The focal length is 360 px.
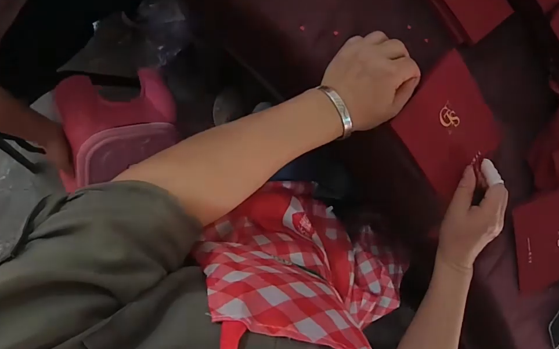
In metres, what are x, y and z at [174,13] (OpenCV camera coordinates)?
(-0.172, -0.295, 0.574)

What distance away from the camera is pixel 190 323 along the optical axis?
0.177 meters

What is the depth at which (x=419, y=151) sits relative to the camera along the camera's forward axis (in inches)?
14.74

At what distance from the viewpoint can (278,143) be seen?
0.329m

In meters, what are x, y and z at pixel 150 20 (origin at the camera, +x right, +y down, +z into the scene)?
(-0.232, -0.308, 0.616)

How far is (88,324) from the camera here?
0.136m

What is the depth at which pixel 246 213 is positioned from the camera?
1.292ft

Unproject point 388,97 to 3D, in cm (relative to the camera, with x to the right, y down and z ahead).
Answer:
(11.1, -7.7, 34.0)

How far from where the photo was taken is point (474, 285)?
43.3 centimetres

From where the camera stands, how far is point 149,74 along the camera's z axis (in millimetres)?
688

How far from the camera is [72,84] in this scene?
1.962 feet

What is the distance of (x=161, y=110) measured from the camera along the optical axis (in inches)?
26.40
